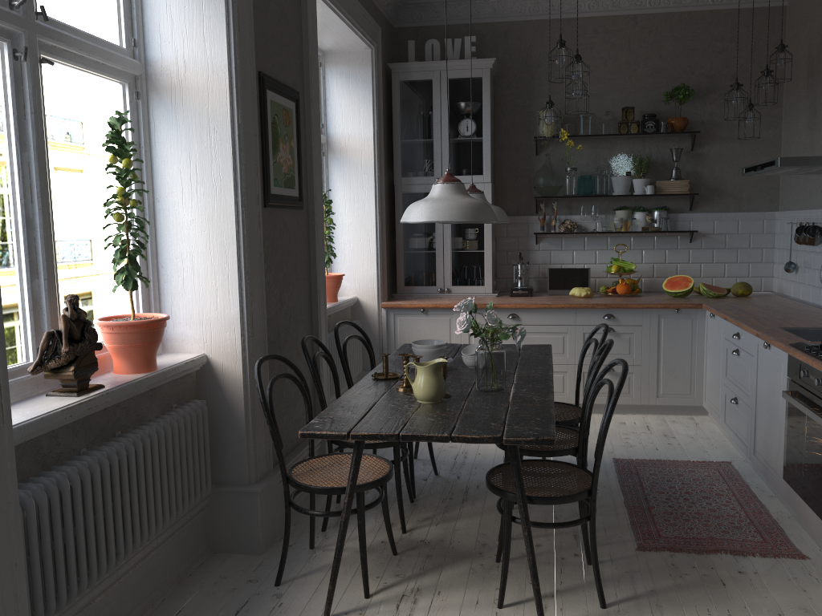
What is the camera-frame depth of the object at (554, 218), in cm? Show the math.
Opposite edges: (555, 201), (553, 232)
Real size parallel to the image plane: about 26.5 cm
Size in pixels = sqrt((555 - 553)^2 + (232 - 201)^2) = 31 px
Focal length: about 710 px
Distance from the camera = focal length * real size / size in pixels = 710 * 26.5 / 31 = 606.9 cm
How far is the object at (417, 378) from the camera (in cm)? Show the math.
Opposite edges: (417, 356), (418, 399)
Real size parallel to the image plane: about 18.4 cm
Size in pixels = sqrt((418 - 417)^2 + (399 - 356)^2) = 43 px
Distance from the camera = focal length * real size / size in pixels = 710 * 18.4 / 43 = 303.8 cm
